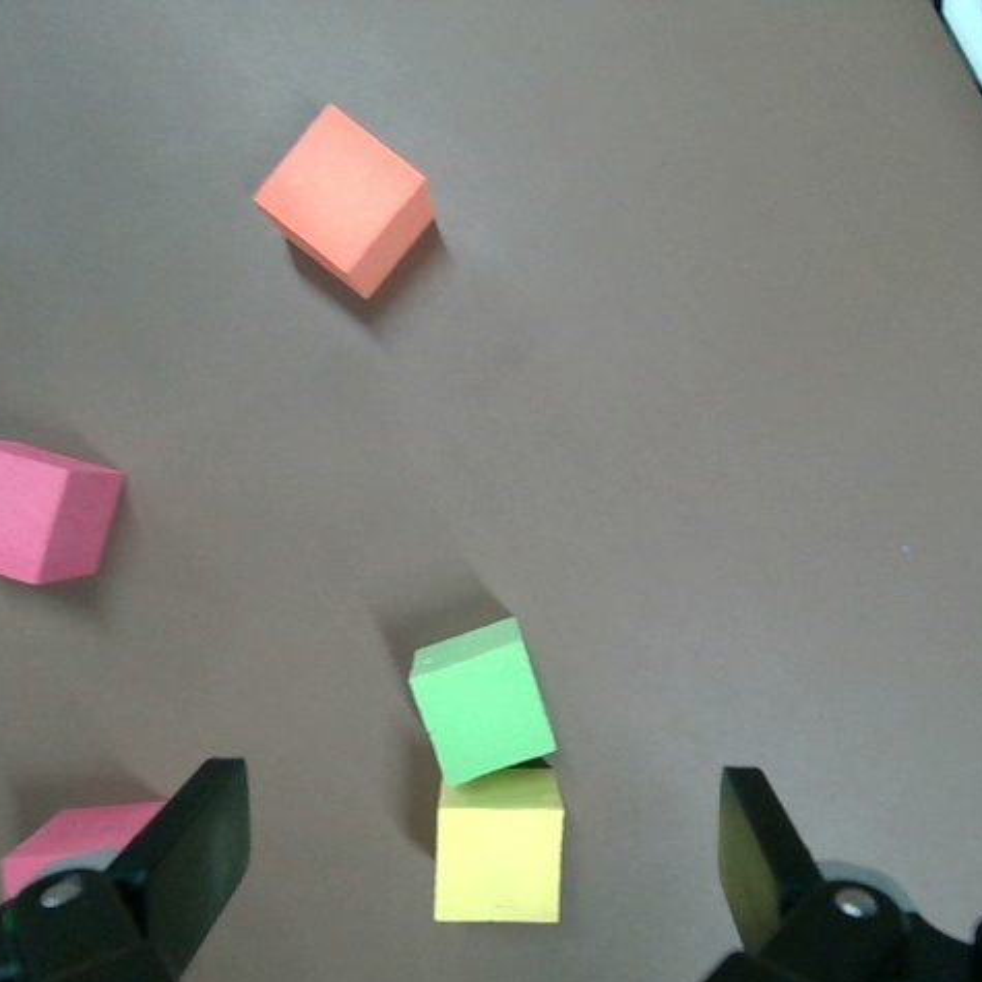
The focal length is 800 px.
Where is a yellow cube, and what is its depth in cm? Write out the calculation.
Location: (499, 821)
Edge pixels: (437, 844), (561, 844)
Size in the image = 561 - 437 = 124 px
Actual size ≈ 6.3 cm
Depth = focal length · actual size / size in the image = 800 · 6.3 / 124 = 40.6 cm
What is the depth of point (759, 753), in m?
0.47
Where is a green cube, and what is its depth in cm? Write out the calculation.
Location: (472, 681)
Edge pixels: (458, 637), (501, 767)
Size in the image = √((501 - 458)² + (767 - 637)²) = 137 px
Actual size ≈ 7.2 cm
Depth = focal length · actual size / size in the image = 800 · 7.2 / 137 = 42.0 cm
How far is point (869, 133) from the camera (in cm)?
46.7
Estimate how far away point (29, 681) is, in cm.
44.8
